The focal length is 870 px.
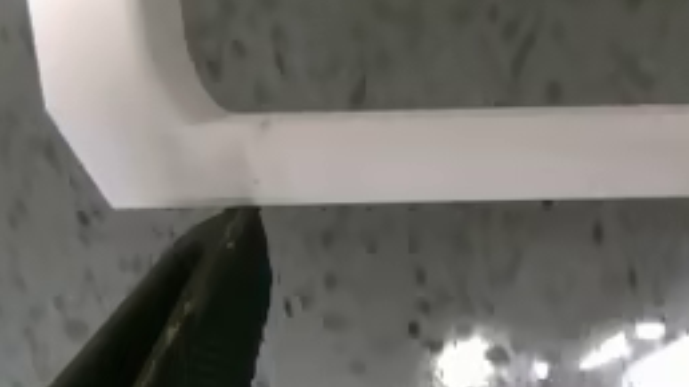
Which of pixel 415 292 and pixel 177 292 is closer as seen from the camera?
pixel 177 292

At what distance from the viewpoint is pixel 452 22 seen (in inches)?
5.97

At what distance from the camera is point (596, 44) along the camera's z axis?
147mm

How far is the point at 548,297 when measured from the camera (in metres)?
0.156

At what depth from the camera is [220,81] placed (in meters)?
0.162

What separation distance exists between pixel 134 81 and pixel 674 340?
0.335ft

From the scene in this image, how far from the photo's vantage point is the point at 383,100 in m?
0.157

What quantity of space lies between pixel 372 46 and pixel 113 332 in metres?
0.078

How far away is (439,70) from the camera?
0.154 meters

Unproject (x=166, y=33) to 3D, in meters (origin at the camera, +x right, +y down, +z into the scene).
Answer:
(-0.024, -0.022, 0.132)

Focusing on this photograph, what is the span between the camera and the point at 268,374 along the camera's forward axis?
6.72 inches

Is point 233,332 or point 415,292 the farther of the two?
point 415,292

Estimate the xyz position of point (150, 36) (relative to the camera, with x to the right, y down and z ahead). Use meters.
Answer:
(-0.025, -0.021, 0.127)

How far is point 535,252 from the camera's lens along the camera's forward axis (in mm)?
155

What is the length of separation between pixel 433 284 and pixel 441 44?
4.4cm

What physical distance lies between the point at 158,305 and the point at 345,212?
0.067 meters
